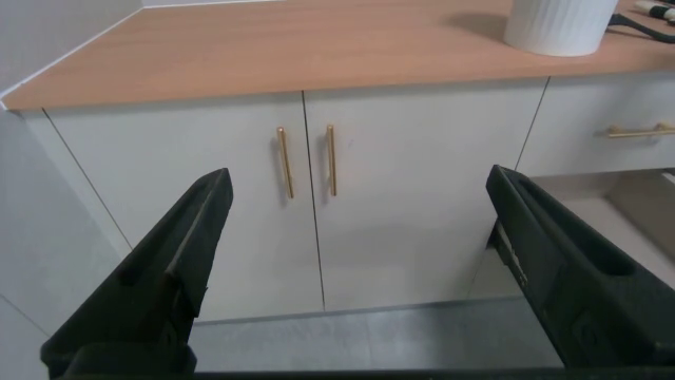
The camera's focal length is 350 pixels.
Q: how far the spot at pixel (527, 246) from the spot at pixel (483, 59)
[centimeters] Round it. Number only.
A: 54
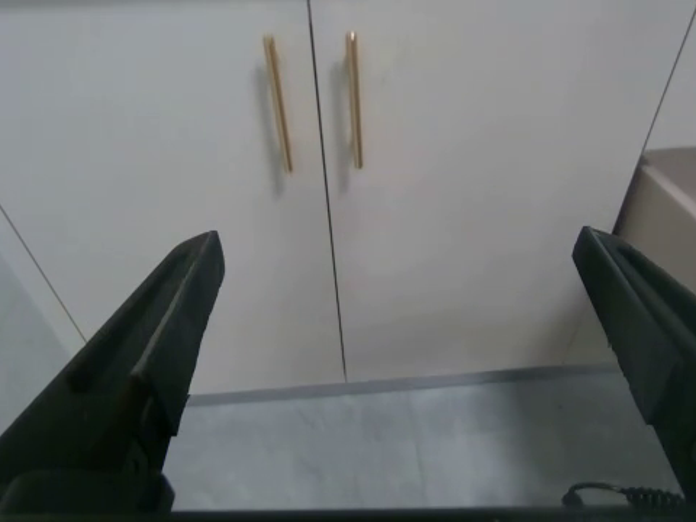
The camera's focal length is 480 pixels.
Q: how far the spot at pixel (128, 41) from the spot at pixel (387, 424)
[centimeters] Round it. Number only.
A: 76
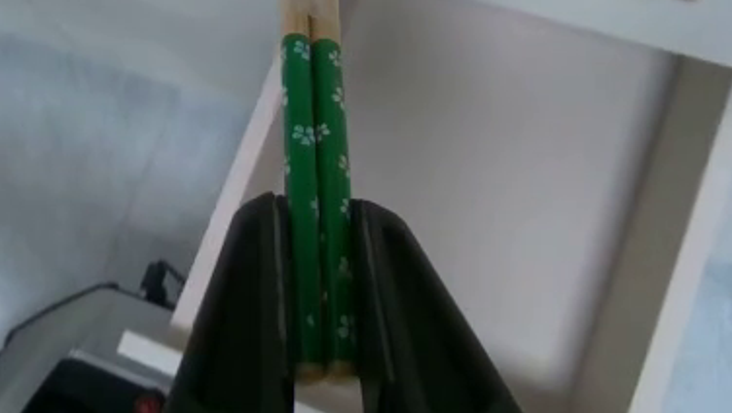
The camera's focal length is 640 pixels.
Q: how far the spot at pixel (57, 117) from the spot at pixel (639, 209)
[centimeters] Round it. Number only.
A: 93
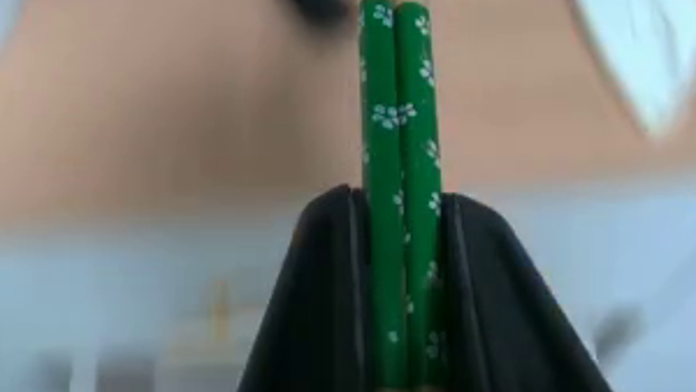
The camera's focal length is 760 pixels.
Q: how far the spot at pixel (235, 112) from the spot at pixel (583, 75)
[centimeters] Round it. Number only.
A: 13
